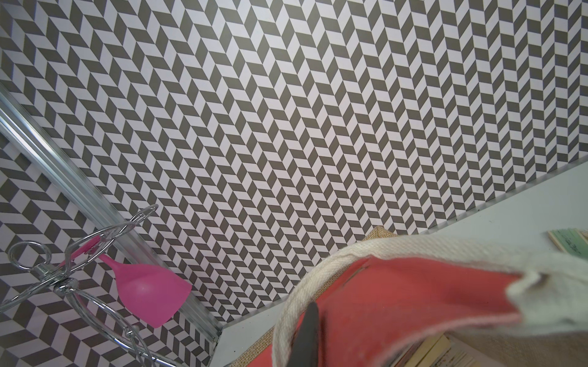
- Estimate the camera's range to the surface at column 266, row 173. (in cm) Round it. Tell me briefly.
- Somewhere near 43 centimeters.
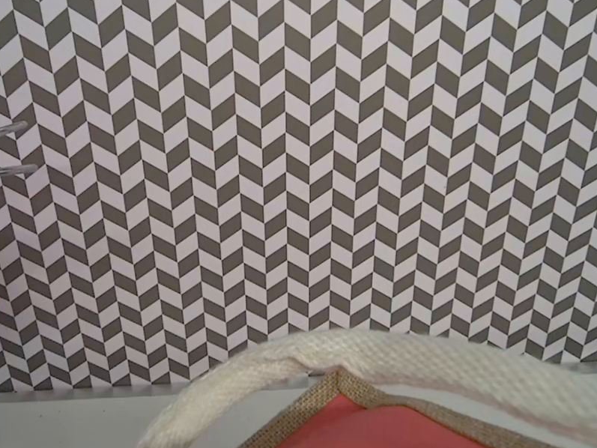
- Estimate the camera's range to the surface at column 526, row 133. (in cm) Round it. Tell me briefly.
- Somewhere near 54 centimeters.
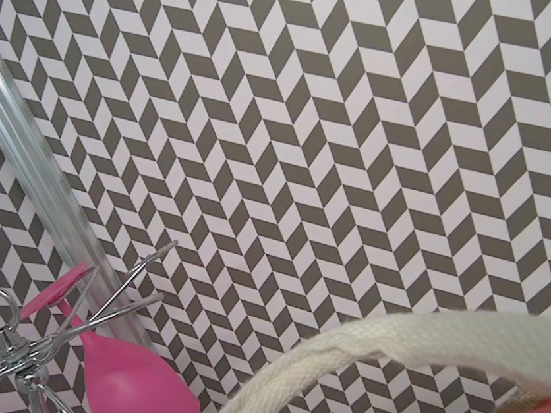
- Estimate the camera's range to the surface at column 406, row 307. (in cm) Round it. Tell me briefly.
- Somewhere near 42 centimeters.
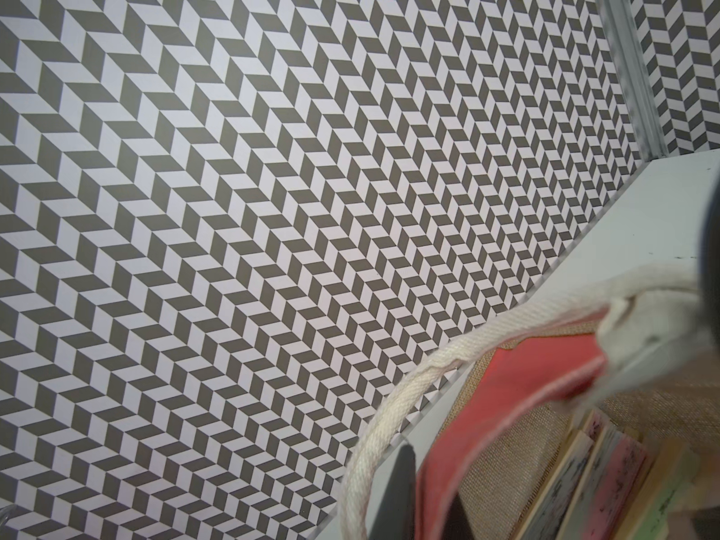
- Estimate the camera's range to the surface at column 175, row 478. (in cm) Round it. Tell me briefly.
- Somewhere near 43 centimeters.
